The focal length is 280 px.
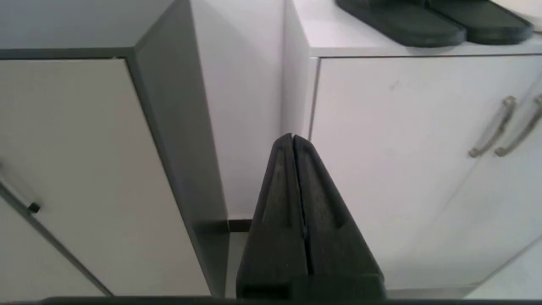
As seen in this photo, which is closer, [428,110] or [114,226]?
[428,110]

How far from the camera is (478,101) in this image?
28.3 cm

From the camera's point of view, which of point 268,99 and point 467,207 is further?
point 268,99

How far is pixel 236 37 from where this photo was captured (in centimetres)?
48.1

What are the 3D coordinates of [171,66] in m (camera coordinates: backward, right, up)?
(-0.339, -0.118, 0.111)

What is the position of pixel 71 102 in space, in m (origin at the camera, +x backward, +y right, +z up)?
(-0.271, -0.193, 0.054)

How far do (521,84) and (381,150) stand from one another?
0.146m

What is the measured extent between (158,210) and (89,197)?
9.2 cm

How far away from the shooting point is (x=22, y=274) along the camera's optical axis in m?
0.533

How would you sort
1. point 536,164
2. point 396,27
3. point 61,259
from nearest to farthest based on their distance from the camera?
point 396,27
point 536,164
point 61,259

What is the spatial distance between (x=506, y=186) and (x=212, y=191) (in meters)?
0.513

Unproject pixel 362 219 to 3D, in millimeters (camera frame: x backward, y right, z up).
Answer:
(-426, 145, -98)

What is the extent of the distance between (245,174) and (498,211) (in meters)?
0.512

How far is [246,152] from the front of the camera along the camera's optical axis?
2.179 feet

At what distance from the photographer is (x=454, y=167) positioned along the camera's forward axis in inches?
13.87

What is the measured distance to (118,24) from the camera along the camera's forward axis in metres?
0.268

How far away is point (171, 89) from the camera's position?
0.340 metres

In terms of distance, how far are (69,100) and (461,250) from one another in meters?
0.648

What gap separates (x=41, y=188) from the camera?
36.2 centimetres

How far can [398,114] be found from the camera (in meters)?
0.291

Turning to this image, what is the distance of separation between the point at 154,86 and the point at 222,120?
316 millimetres

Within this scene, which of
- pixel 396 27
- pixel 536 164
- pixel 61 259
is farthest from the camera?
pixel 61 259
